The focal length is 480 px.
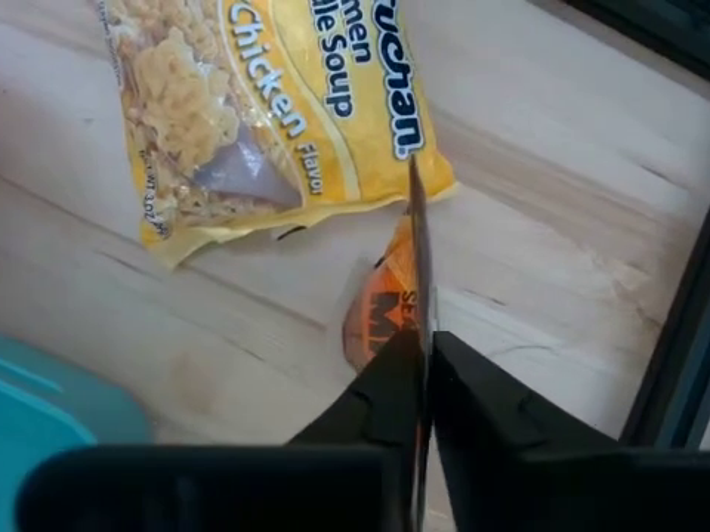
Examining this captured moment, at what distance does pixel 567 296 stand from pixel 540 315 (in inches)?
0.60

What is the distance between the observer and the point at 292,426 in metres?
0.196

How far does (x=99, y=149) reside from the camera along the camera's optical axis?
194 millimetres

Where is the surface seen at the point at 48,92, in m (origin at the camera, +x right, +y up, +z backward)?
(-0.120, 0.068, -0.193)

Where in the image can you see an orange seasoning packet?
[382,319]

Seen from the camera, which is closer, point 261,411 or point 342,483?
point 342,483

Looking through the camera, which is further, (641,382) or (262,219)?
(641,382)

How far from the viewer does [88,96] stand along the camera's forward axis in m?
0.194

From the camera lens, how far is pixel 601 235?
20.9 centimetres

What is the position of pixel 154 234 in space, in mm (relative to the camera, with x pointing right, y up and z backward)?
(-70, 11, -173)

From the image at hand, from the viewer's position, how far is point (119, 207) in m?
0.194

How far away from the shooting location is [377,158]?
169 mm

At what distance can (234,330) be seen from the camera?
196mm

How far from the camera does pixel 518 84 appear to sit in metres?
0.208

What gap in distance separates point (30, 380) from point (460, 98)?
18.7cm

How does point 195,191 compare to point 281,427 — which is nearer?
point 195,191

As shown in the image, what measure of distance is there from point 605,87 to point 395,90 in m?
0.111

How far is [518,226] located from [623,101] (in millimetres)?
78
